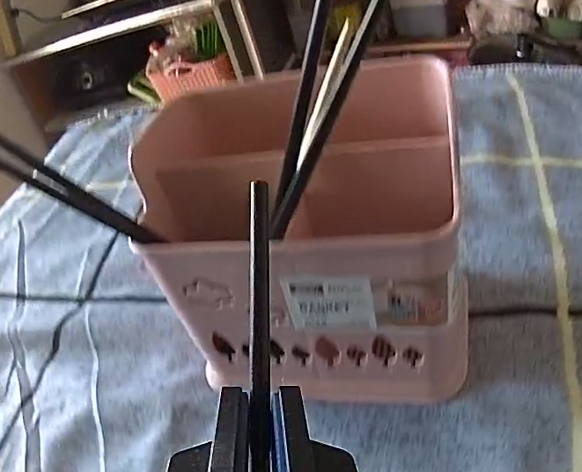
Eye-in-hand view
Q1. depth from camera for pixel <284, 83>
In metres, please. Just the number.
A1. 0.270

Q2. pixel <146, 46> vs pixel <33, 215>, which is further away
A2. pixel <146, 46>

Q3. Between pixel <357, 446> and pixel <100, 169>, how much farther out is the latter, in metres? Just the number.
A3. 0.305

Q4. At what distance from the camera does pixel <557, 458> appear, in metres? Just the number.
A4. 0.214

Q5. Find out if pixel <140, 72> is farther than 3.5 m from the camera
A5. No.

